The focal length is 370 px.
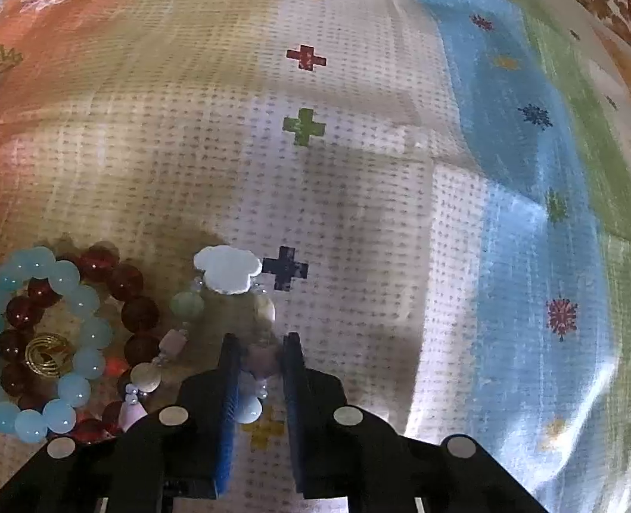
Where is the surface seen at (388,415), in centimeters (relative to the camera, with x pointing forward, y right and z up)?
(12.0, 2.7, -5.6)

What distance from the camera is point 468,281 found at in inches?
5.60

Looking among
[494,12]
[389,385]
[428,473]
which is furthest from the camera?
[494,12]

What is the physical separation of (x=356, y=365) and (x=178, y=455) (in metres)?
0.072

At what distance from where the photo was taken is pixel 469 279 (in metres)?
0.143

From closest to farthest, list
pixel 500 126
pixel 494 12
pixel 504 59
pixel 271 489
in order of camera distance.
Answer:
pixel 271 489, pixel 500 126, pixel 504 59, pixel 494 12

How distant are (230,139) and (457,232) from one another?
100mm

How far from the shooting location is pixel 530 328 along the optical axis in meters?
0.146

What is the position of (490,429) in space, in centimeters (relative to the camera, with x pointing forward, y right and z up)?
(12.8, 7.5, -7.0)

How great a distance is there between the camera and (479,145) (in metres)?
0.169

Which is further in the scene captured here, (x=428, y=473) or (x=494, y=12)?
(x=494, y=12)

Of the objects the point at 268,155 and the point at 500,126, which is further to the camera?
the point at 500,126

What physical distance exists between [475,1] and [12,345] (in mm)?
391

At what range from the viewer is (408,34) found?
192mm

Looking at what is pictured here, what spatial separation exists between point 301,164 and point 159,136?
0.190ft

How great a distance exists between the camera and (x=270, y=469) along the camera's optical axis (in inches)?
4.14

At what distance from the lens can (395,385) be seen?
0.407 feet

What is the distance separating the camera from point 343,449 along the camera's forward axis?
0.238 ft

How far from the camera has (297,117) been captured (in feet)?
0.465

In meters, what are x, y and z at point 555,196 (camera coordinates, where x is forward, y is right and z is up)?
(0.173, 0.137, 0.033)

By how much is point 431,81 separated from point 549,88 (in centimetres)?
12.6

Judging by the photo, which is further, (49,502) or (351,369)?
(351,369)
